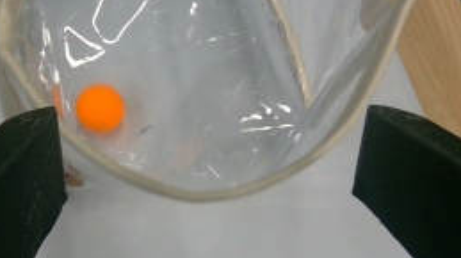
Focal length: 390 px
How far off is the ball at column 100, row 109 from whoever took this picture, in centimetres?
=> 31.4 cm
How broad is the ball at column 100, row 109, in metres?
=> 0.041 m
